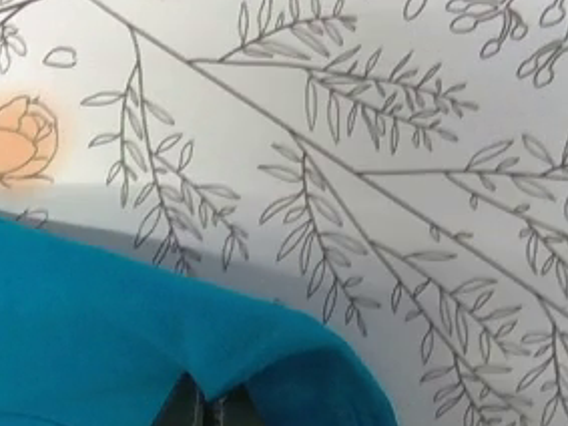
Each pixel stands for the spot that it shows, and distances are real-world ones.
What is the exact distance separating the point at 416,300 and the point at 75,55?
85 mm

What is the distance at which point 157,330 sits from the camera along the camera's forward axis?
15.9 cm

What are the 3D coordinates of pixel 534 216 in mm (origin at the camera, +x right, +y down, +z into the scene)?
(48, 1, 156)

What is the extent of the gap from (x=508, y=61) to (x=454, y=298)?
46 millimetres

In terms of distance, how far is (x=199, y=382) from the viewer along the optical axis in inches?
5.26

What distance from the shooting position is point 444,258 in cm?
15.8

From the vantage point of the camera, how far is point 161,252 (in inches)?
6.44

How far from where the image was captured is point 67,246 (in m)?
0.163

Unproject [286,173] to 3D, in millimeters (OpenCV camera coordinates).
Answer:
(0, -8, 160)

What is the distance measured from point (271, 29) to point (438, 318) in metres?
0.066

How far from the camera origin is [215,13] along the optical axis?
159mm

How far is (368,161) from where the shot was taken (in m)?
0.158

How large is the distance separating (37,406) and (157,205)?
5.4 centimetres

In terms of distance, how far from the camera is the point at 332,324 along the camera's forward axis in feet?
0.528

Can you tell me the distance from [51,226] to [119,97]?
0.031 meters

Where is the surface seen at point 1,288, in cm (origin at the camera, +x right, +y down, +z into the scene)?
(-6.1, 1.6, 16.5)

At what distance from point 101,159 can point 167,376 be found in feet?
0.155

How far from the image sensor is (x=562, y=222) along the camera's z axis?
155 millimetres
